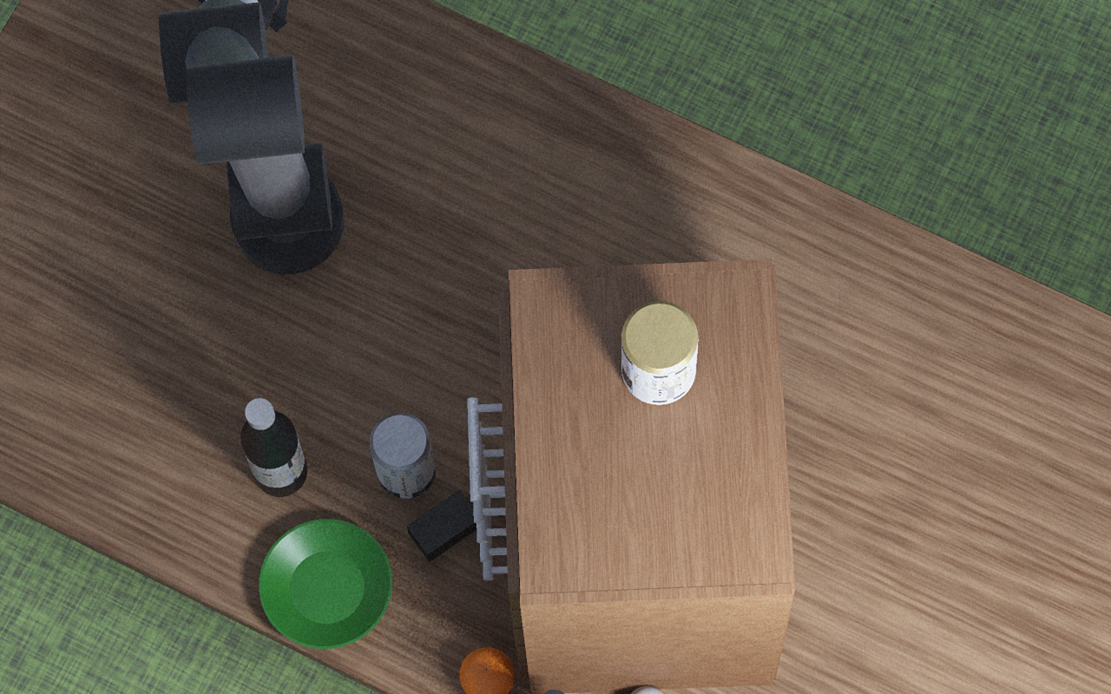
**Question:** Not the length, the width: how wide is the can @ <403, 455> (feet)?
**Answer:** 0.2 ft

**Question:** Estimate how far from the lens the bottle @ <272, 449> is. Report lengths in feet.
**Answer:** 11.5 ft

